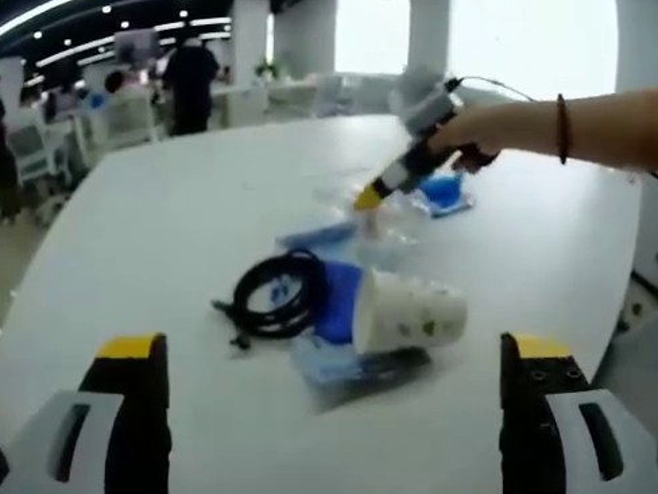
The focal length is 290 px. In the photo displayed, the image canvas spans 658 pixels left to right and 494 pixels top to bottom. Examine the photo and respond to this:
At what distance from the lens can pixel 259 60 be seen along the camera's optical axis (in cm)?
478.1

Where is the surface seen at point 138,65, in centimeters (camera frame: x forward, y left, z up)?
(212.8, 211.3, 189.3)

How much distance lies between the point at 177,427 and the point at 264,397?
3.11 inches

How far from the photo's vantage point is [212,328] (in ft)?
0.847

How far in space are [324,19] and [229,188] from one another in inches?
198.50

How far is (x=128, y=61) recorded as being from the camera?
2.001 m

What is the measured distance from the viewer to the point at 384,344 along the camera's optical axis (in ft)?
0.660

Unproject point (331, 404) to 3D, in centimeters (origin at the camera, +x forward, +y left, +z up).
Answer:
(20.3, -0.1, -12.5)

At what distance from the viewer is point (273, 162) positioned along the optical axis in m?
0.642

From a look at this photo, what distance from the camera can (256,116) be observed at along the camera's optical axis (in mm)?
2887

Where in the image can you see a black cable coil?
[281,290]

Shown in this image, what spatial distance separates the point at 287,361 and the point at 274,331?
0.030 m

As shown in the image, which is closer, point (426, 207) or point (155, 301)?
point (155, 301)

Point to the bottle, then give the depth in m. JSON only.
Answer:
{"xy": [386, 220], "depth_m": 0.410}

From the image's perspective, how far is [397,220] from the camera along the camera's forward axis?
425 millimetres

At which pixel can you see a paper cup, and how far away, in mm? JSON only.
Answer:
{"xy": [410, 311], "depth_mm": 200}

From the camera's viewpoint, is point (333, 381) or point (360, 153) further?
point (360, 153)

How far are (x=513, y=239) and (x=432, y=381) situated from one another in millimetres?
300

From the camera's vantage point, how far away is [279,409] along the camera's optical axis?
0.197m

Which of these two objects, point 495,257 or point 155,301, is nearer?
point 155,301
